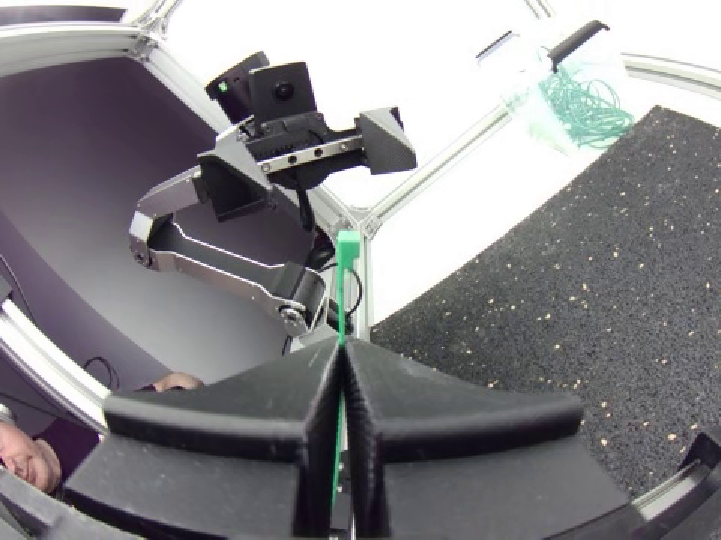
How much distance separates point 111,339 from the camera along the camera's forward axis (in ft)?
3.63

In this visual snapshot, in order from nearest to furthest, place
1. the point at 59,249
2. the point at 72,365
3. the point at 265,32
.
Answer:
the point at 72,365 < the point at 265,32 < the point at 59,249

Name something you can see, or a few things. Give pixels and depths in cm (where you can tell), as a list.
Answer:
- bin [564,90]: 33.4 cm
- tie [349,263]

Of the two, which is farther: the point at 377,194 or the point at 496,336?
the point at 377,194

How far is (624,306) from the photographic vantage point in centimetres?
24.6

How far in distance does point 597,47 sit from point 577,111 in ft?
0.32

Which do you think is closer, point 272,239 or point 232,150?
point 232,150

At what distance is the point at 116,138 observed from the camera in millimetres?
1291

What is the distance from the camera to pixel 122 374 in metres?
1.09

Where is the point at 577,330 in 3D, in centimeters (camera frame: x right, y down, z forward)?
(20.6, 6.0, 27.4)

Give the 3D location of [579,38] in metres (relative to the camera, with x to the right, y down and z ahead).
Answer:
(0.266, -0.271, 0.273)

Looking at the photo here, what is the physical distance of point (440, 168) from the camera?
76.0cm

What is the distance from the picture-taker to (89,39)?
1.279 feet

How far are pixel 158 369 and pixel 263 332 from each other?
573 mm

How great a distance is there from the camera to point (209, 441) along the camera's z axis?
1.44 inches

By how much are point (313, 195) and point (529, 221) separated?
529 mm

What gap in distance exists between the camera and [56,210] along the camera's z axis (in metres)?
1.02

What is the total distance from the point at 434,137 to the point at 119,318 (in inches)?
52.99
